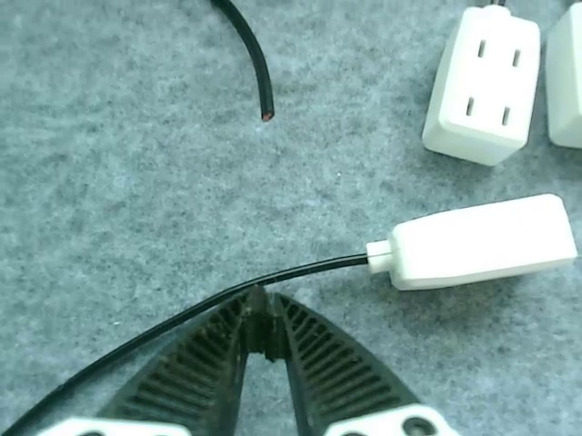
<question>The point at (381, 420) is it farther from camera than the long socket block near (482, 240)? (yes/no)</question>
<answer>No</answer>
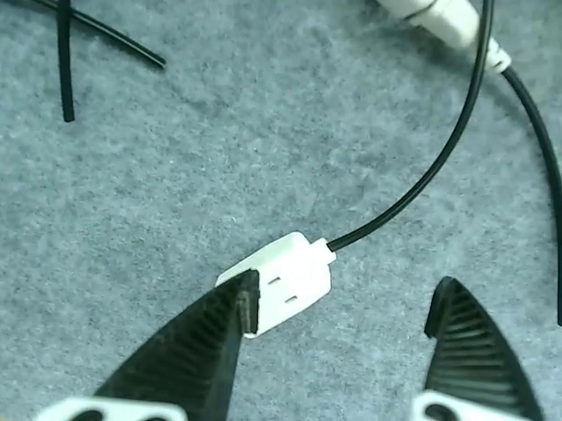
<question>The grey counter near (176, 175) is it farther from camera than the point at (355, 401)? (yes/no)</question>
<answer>No</answer>
